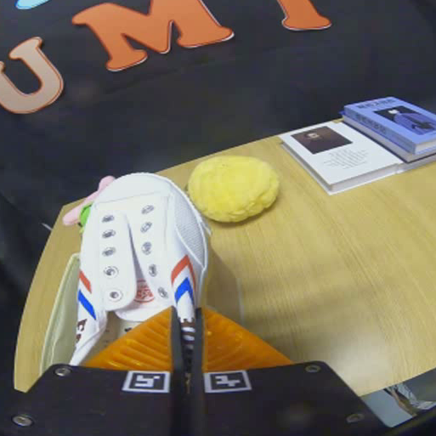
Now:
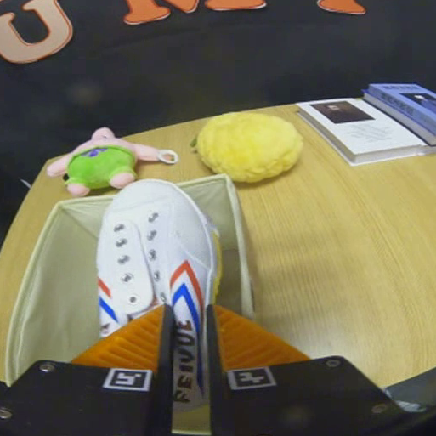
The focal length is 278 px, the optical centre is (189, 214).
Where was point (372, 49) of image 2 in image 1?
[349, 66]
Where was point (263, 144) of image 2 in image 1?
[240, 188]
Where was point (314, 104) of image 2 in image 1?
[294, 134]
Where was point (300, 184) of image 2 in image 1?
[281, 219]
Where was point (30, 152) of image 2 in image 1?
[45, 199]
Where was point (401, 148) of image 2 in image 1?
[377, 170]
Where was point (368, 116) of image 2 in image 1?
[346, 140]
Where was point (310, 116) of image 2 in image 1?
[291, 147]
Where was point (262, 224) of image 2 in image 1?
[247, 259]
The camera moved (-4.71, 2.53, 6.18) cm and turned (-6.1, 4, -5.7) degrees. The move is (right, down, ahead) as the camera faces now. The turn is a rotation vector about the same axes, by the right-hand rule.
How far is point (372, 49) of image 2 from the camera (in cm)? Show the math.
Same point in image 1: (349, 66)
Lens distortion: too large to triangulate
Estimated depth ≈ 52.6 cm
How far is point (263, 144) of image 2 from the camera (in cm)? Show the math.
Same point in image 1: (240, 188)
Lens distortion: too large to triangulate
Estimated depth ≈ 37.8 cm
